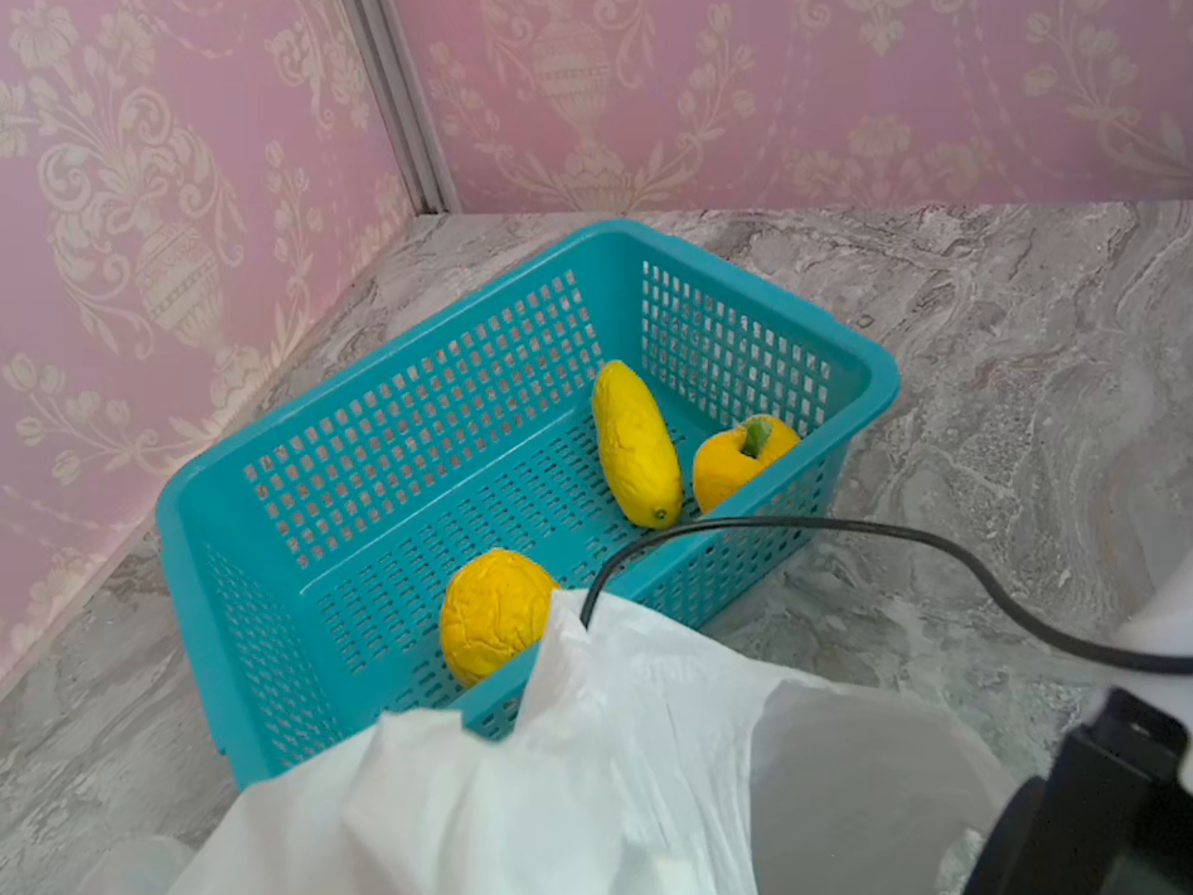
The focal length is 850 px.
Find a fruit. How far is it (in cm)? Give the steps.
Pixel: (491, 618)
Opposite edges: (440, 645), (546, 572)
Span in pixels = √((546 − 440)² + (645 − 572)²) = 129 px
True span ≈ 6.3 cm
Distance from the camera = focal length × true span ÷ span in pixels = 850 × 6.3 ÷ 129 = 41.5 cm
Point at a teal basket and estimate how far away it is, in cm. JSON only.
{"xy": [433, 460], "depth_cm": 57.7}
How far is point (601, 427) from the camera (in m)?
0.54
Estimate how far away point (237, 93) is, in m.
0.74
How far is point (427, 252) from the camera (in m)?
0.86
